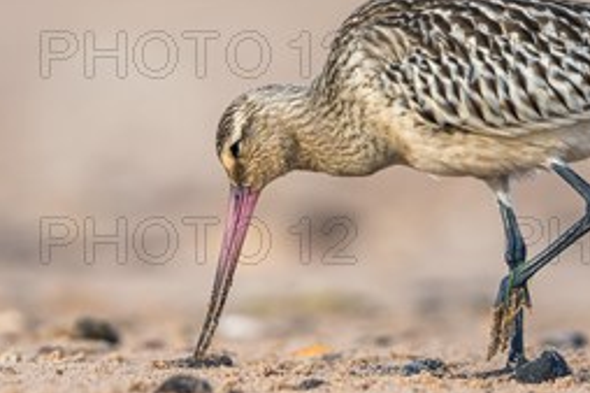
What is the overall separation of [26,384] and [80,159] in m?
10.9

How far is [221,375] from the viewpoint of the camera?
10.4m

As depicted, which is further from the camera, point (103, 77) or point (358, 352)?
point (103, 77)

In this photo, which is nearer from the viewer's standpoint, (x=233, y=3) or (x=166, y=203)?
(x=166, y=203)

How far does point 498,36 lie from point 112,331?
112 inches

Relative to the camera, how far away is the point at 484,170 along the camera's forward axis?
37.2 ft

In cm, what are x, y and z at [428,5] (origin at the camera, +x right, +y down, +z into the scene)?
(71, -101, 1143)

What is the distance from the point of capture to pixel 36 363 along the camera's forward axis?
10796 millimetres

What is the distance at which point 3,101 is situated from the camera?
2370cm

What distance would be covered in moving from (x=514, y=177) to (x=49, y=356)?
265 cm

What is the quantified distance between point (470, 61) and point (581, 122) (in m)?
0.67

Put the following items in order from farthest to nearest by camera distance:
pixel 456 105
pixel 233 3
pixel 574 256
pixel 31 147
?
pixel 233 3
pixel 31 147
pixel 574 256
pixel 456 105

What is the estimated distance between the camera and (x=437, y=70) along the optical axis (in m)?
11.1

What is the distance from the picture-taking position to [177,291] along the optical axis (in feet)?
49.3

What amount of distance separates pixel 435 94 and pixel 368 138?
57 centimetres

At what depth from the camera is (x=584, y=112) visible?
36.4 feet

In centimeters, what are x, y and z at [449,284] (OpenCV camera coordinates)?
(109, 62, 1520)

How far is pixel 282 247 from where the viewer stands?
1732cm

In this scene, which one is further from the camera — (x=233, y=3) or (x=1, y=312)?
(x=233, y=3)

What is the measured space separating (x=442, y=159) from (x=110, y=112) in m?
10.9

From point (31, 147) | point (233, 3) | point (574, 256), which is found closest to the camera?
point (574, 256)

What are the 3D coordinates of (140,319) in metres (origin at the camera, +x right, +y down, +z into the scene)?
(-0.97, 0.78, 13.59)

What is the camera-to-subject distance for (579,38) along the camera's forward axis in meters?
11.1
